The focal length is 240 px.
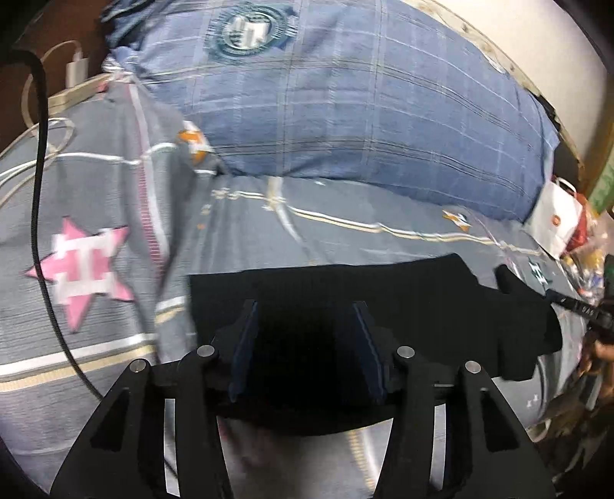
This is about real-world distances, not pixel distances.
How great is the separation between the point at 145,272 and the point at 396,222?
0.343 m

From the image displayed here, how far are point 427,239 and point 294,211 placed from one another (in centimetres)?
21.1

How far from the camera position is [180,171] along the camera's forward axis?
25.6 cm

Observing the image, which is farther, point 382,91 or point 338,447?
point 382,91

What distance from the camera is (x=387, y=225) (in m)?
0.339

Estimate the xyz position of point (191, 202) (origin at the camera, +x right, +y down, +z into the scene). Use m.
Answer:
(-0.152, -0.068, 0.291)

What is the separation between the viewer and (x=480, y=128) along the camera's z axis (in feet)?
1.315

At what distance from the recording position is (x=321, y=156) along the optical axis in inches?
15.97

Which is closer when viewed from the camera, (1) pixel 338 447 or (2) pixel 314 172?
(1) pixel 338 447

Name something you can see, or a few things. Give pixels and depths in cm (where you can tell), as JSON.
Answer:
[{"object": "bed sheet", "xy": [345, 238], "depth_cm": 30.0}, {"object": "pants", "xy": [345, 307]}, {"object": "blue pillow", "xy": [365, 115], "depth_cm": 37.1}]

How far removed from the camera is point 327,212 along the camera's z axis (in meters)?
0.337

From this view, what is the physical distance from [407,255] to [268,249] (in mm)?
182

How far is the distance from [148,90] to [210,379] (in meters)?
0.456

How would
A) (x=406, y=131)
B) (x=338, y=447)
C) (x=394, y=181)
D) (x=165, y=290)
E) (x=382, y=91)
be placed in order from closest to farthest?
(x=338, y=447) < (x=165, y=290) < (x=382, y=91) < (x=406, y=131) < (x=394, y=181)

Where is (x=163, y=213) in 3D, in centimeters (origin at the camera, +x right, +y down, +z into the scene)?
(-14.5, -4.0, 21.2)

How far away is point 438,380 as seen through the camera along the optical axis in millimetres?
64

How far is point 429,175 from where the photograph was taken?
45.3cm

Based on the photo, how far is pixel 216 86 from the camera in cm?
30.6
